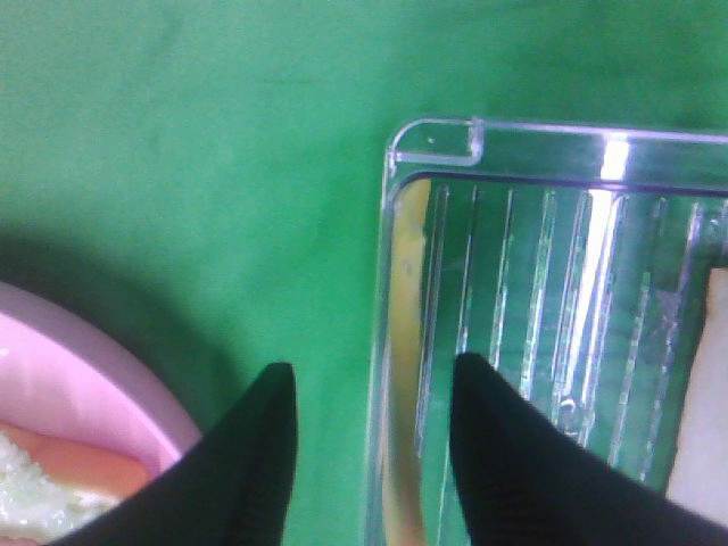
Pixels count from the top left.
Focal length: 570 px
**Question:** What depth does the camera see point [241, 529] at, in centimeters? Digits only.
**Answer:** 7.2

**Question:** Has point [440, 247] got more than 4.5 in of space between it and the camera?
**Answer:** yes

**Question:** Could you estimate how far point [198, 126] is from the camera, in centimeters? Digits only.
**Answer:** 18.0

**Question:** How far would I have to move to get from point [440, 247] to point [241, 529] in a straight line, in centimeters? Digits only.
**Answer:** 12.6

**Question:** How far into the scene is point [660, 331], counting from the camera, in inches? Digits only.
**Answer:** 7.4

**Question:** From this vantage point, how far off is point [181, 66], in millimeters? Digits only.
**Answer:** 176

